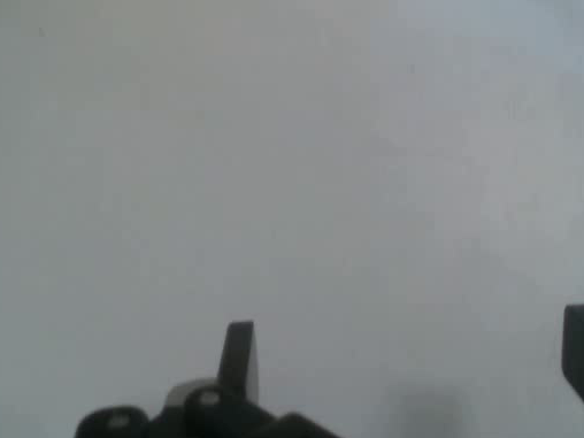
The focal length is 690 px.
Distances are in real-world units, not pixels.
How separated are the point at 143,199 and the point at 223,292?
0.05 meters

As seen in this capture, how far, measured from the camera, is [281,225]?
0.878ft

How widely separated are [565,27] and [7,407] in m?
0.26

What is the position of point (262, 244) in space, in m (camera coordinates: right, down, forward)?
(-0.011, 0.010, 0.266)

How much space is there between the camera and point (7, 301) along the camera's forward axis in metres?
0.26

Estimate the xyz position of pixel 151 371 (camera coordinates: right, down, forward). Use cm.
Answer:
(-5.2, 5.6, 25.6)

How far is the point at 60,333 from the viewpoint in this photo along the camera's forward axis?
26.0 centimetres

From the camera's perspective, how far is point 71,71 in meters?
0.29

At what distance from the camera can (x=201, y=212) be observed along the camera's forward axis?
27.0 cm

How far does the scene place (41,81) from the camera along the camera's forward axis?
286 millimetres

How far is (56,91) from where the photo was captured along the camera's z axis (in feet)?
0.93

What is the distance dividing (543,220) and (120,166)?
16.5cm

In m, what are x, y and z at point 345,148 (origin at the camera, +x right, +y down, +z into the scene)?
(0.021, -0.028, 0.275)

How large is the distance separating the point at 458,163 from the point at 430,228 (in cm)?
2.8

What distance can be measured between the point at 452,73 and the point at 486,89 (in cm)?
1.5

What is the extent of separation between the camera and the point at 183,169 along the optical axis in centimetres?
27.5

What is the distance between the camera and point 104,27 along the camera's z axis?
0.29 metres

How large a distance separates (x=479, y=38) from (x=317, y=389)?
154 millimetres
